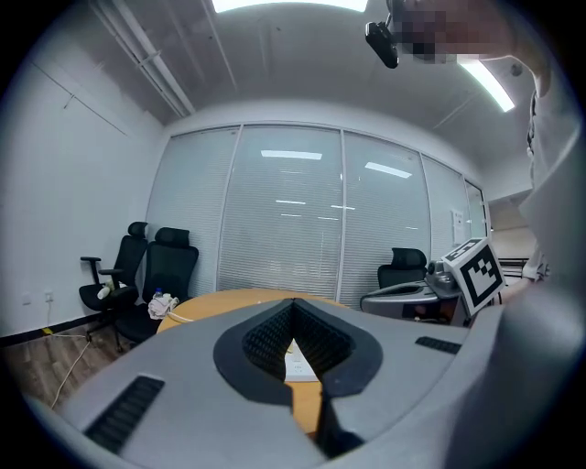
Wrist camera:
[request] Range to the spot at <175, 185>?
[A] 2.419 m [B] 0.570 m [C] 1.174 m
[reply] [C]
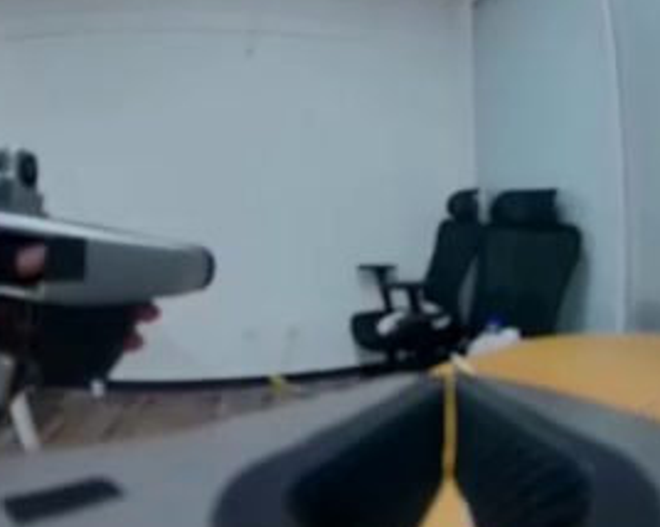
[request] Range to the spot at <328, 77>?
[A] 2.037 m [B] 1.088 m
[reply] [A]
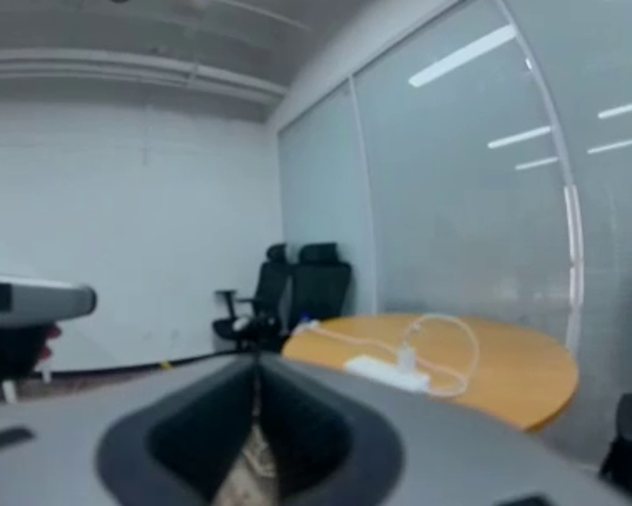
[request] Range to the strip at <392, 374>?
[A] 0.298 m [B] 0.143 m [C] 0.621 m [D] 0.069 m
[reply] [C]
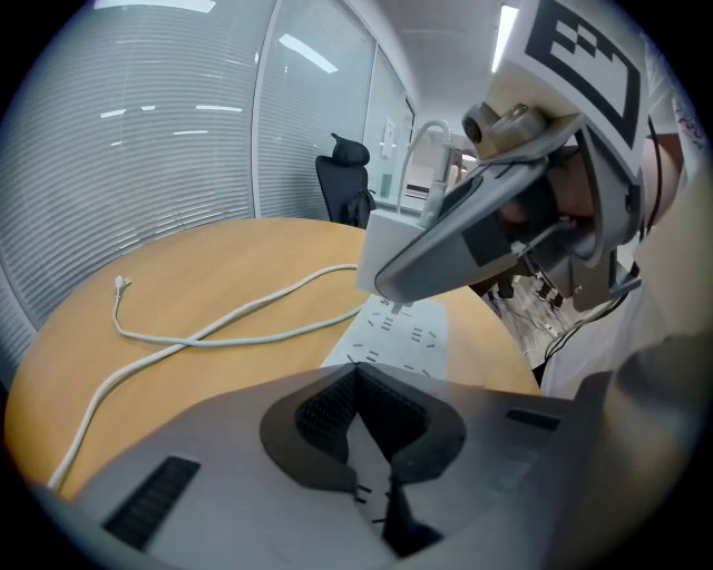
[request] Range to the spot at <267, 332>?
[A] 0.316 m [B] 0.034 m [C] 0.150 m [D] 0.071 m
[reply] [C]
